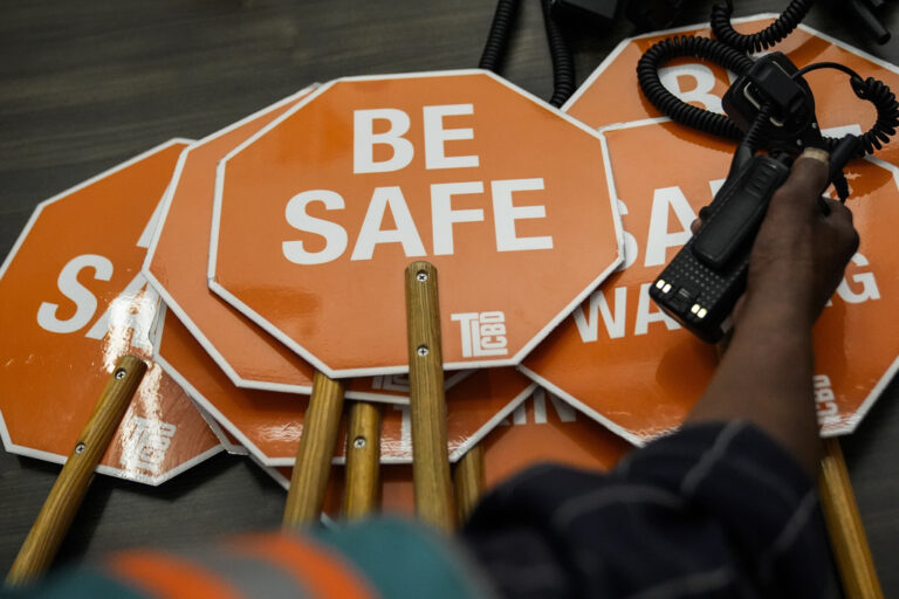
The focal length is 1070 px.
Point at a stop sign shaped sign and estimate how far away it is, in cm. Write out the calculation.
Pixel: (413, 207)
Opposite edges: (213, 239), (610, 200)
Apparent size = √((610 − 213)² + (239 − 200)²) = 399 px
Actual size ≈ 36.6 cm
Depth = focal length × actual size / apparent size = 1070 × 36.6 / 399 = 98.2 cm
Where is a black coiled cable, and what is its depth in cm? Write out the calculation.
Pixel: (676, 102)
Opposite edges: (654, 45), (742, 136)
Apparent size = √((742 − 654)² + (136 − 45)²) = 127 px
Actual size ≈ 12.6 cm
Depth = focal length × actual size / apparent size = 1070 × 12.6 / 127 = 106.2 cm
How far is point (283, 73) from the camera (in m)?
1.174
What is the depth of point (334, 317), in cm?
94.1
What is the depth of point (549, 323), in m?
0.929
